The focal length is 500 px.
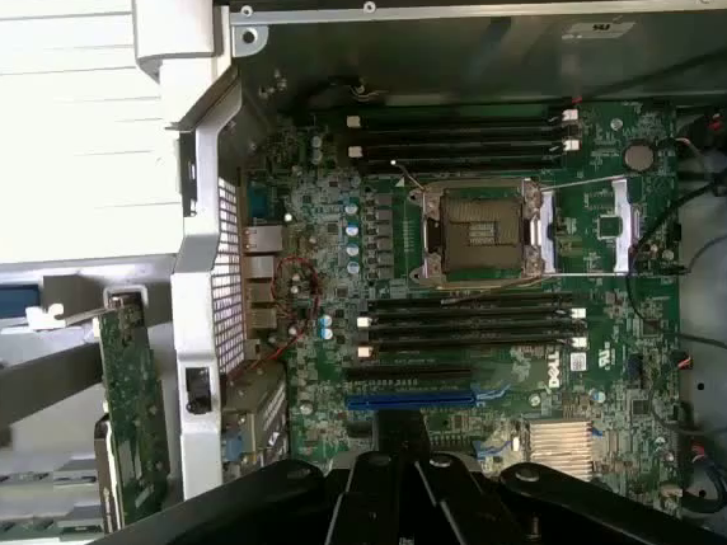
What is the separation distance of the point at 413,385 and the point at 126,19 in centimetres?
34.4

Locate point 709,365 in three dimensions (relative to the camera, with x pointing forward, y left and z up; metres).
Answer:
(0.377, -0.263, -0.071)

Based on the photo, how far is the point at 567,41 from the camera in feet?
0.86

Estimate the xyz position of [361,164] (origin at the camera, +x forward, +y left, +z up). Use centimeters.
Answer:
(35.1, 0.1, 7.5)

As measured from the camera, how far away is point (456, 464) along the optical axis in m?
0.11

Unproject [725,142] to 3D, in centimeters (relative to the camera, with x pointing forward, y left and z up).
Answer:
(37.0, -26.6, 9.5)

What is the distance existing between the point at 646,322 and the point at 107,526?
386 mm

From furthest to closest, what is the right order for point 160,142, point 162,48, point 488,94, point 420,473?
point 160,142 > point 488,94 > point 162,48 > point 420,473

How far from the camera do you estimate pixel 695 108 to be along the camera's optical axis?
14.70 inches

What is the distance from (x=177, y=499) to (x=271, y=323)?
151 mm

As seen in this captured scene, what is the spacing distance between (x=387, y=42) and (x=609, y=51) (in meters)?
0.13

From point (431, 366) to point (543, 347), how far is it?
82 millimetres

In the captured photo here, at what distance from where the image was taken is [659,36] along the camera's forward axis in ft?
0.84

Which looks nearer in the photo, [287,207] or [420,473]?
[420,473]

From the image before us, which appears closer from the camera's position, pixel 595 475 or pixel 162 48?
pixel 162 48

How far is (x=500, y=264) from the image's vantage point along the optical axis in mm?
357

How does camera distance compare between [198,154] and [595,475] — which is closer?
[198,154]

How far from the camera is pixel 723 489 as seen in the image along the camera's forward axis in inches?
14.14

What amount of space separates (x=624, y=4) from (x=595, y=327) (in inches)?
8.83

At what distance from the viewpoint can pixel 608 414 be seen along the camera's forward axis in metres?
0.36

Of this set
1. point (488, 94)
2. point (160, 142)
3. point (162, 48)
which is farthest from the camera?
point (160, 142)

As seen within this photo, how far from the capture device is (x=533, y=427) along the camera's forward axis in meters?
0.36

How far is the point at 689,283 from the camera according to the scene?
1.239 feet
